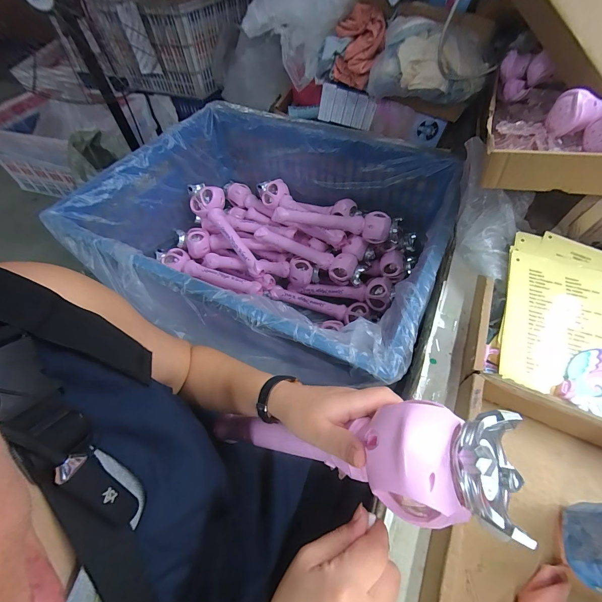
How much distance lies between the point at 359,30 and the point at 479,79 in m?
0.299

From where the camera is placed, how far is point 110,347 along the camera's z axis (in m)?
0.218

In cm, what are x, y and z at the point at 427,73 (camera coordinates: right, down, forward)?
(26.5, -47.8, 62.0)

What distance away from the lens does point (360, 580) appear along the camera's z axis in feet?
0.643

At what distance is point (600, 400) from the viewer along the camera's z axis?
1.204ft

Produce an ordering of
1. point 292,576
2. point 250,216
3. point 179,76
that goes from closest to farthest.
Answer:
point 292,576, point 250,216, point 179,76

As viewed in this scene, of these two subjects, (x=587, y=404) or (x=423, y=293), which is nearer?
(x=587, y=404)

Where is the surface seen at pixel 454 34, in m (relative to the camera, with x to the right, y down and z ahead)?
(0.310, -0.539, 0.597)

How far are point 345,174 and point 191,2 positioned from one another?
3.833ft

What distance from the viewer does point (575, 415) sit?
1.150ft

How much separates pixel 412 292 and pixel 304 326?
0.193m

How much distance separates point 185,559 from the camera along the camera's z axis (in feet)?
0.835

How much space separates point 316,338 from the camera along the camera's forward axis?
0.448m

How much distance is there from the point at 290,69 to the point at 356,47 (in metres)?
0.175

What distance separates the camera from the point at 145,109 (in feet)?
5.611

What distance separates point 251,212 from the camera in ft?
3.457

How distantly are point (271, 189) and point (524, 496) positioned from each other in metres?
0.929

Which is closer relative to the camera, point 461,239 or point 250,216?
point 461,239

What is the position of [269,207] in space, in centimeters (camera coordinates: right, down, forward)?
(-10.7, -32.1, 101.8)

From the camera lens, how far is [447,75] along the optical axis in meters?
0.613

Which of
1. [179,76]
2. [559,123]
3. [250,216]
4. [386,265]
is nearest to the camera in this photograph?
[559,123]

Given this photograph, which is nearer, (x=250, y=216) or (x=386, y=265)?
(x=386, y=265)

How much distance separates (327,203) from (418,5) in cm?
48.7
